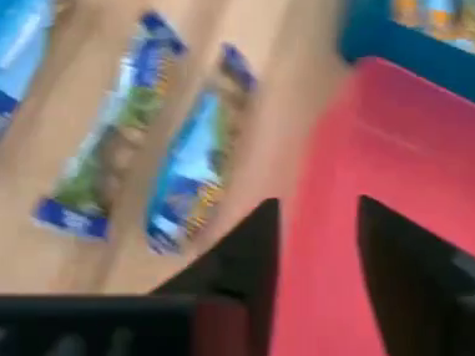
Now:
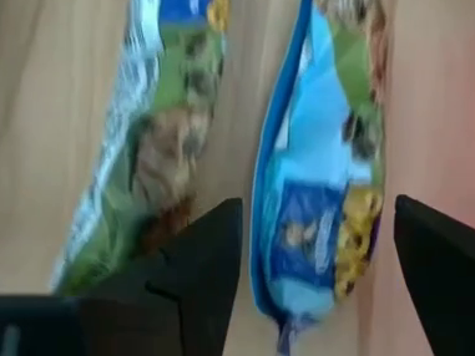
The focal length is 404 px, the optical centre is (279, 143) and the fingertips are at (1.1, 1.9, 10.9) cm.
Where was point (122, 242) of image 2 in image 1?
[87, 179]
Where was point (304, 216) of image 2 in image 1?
[177, 191]
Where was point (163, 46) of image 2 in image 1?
[128, 96]
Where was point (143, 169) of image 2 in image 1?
[106, 150]
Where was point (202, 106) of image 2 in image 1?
[141, 128]
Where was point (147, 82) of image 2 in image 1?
[116, 111]
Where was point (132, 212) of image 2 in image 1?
[96, 167]
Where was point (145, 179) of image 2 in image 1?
[105, 154]
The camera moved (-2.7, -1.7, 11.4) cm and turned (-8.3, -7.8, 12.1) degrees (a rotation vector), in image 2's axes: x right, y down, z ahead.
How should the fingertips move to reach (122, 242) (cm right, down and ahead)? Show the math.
In image 1: (87, 179)
Lens distortion: small
Corrected for the turn = (87, 179) rotated by (8.3, 7.8, -12.1) degrees = (157, 152)
Shift in y = 152 − 242 = -90 px
Pixels from centre = 152 − 143 = 9 px
Depth = (focal length × move down − pixels from centre × move ahead) ÷ shift = (404 × (-1.7) − 9 × 11.4) ÷ (-90) = (-686.8 − 102.6) ÷ (-90) = -789.4 ÷ (-90) = 8.8 cm
Right of the camera = (x − centre x) × depth ÷ focal length = (122 − 279) × 8.8 ÷ 404 = -3.4 cm
Down from the camera = (y − centre y) × depth ÷ focal length = (242 − 143) × 8.8 ÷ 404 = 2.2 cm
Offset = (right, down, depth) − fingertips = (-3.4, 2.2, 8.8) − (1.1, 1.9, 10.9) = (-4.5, 0.3, -2.1) cm
Between the fingers? maybe
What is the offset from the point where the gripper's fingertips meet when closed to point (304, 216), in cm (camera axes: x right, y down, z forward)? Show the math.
In image 1: (177, 191)
Lens distortion: small
Corrected for the turn = (177, 191) rotated by (8.3, 7.8, -12.1) degrees = (240, 146)
Shift in y = 146 − 216 = -70 px
Pixels from centre = 146 − 143 = 3 px
Depth = (focal length × move down − pixels from centre × move ahead) ÷ shift = (404 × (-1.7) − 3 × 11.4) ÷ (-70) = (-686.8 − 34.2) ÷ (-70) = -721 ÷ (-70) = 10.3 cm
Right of the camera = (x − centre x) × depth ÷ focal length = (304 − 279) × 10.3 ÷ 404 = 0.6 cm
Down from the camera = (y − centre y) × depth ÷ focal length = (216 − 143) × 10.3 ÷ 404 = 1.9 cm
Offset = (right, down, depth) − fingertips = (0.6, 1.9, 10.3) − (1.1, 1.9, 10.9) = (-0.5, 0.0, -0.6) cm
Between the fingers? yes
